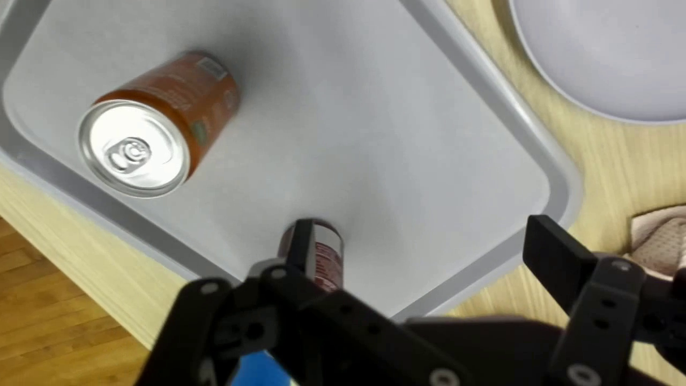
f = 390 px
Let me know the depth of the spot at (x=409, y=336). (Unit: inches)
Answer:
3.1 in
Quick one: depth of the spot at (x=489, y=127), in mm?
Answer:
298 mm
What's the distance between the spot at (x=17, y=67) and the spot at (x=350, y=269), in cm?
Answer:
29.9 cm
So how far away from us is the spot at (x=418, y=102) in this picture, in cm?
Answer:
28.8 cm
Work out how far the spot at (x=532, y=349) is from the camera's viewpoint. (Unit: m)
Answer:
0.085 m
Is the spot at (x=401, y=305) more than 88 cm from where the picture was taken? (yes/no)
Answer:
no
